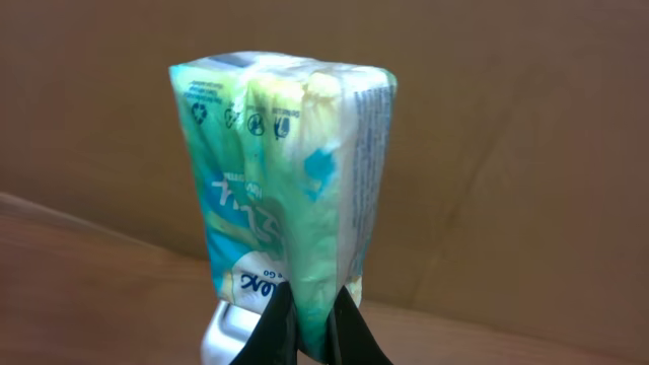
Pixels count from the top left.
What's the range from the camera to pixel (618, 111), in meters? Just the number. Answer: 0.249
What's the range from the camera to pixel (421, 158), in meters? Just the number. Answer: 0.312
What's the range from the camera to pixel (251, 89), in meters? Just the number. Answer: 0.071
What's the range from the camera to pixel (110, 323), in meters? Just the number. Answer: 0.424
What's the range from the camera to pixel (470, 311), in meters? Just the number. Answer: 0.457
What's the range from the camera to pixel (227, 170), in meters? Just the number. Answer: 0.083
